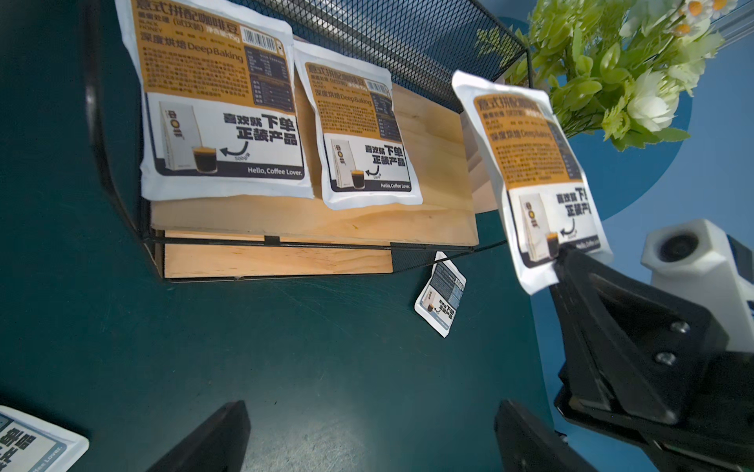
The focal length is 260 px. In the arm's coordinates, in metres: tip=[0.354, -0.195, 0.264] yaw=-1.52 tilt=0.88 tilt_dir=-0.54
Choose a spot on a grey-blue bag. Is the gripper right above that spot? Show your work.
Grey-blue bag: pixel (441, 297)
Where the gripper would land: (248, 342)
Gap right in the image ≈ 0.302 m
Gap up in the image ≈ 0.054 m
Image right, in the arm's axes = (cos(yaw), sin(yaw)) = (cos(-1.52), sin(-1.52)) = (0.051, -0.999)
Image up, in the arm's axes = (-sin(yaw), cos(yaw)) = (0.999, 0.051)
Move = gap right * image right + gap up * image up = 0.302 * (0.051, -0.999) + 0.054 * (0.999, 0.051) = (0.069, -0.299) m
Goal = tip + move = (0.354, -0.195) + (0.069, -0.299) = (0.423, -0.494) m
Distance to move = sqrt(0.069^2 + (-0.299)^2) = 0.307 m
Lined up (within 0.02 m)? 0.307 >= 0.02, so no
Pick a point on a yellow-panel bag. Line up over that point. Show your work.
Yellow-panel bag: pixel (534, 163)
Where the gripper would land: (248, 342)
Gap right in the image ≈ 0.094 m
Gap up in the image ≈ 0.105 m
Image right, in the arm's axes = (cos(yaw), sin(yaw)) = (cos(-1.52), sin(-1.52)) = (0.051, -0.999)
Image up, in the arm's axes = (-sin(yaw), cos(yaw)) = (0.999, 0.051)
Move = gap right * image right + gap up * image up = 0.094 * (0.051, -0.999) + 0.105 * (0.999, 0.051) = (0.110, -0.089) m
Goal = tip + move = (0.354, -0.195) + (0.110, -0.089) = (0.464, -0.284) m
Distance to move = sqrt(0.110^2 + (-0.089)^2) = 0.141 m
Lined up already (within 0.02 m)? 0.141 >= 0.02, so no
